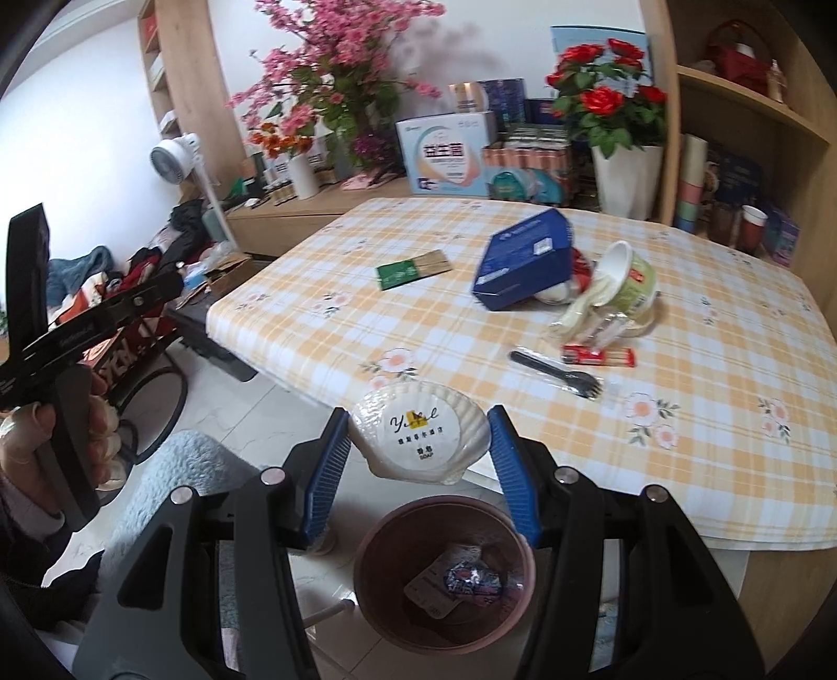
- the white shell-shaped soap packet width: 2 in
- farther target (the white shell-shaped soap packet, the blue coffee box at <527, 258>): the blue coffee box
